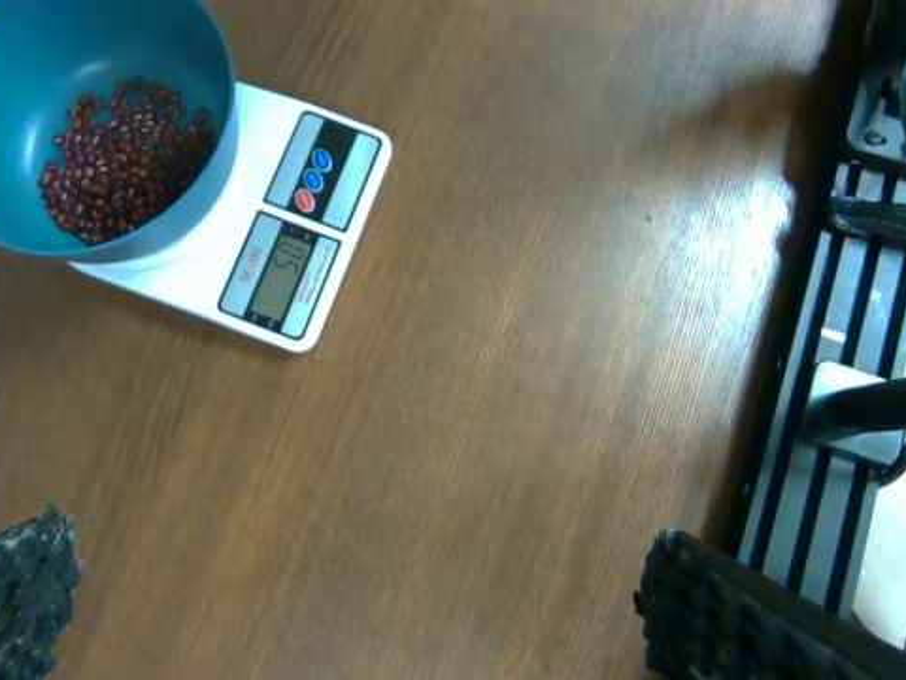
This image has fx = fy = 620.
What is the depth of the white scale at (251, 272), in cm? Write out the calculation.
Actual size ≈ 15.2 cm
Opposite edges: (192, 313), (276, 95)
Size in pixels = √((276 − 192)² + (313 − 95)²) = 234 px
Distance = focal length × actual size / size in pixels = 620 × 15.2 / 234 = 40.3 cm
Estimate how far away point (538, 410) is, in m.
0.37
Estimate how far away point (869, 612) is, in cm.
32.4
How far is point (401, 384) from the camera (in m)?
0.38
